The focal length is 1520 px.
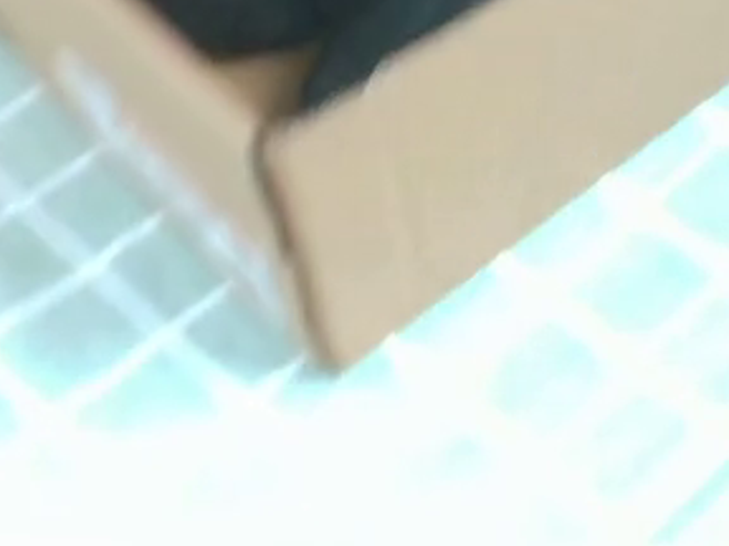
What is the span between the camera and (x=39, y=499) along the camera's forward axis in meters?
0.452

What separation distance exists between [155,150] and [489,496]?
0.142m

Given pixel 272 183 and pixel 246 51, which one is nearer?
pixel 272 183

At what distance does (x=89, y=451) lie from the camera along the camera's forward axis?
18.02 inches

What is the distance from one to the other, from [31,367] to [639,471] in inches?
7.36

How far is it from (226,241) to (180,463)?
0.066 meters

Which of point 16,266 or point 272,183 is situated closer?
point 272,183

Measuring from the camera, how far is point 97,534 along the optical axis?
0.443m

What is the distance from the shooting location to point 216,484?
445 millimetres

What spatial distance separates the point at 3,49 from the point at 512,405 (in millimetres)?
234

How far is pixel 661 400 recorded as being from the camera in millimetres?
435

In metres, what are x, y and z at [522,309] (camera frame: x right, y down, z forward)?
(0.048, 0.011, 0.458)

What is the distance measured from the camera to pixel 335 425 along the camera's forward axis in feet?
1.471

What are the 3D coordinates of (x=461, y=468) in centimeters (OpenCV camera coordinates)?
(2.8, 5.6, 43.4)

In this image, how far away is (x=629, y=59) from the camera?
454 mm

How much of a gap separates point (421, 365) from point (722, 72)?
0.470 feet

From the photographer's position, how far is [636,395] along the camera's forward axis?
1.433ft

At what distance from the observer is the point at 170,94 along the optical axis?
1.330 feet

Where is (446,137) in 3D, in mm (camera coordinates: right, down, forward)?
(23, -37, 419)

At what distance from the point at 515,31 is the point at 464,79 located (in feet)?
0.062

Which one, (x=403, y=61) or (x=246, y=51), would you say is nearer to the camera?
(x=403, y=61)
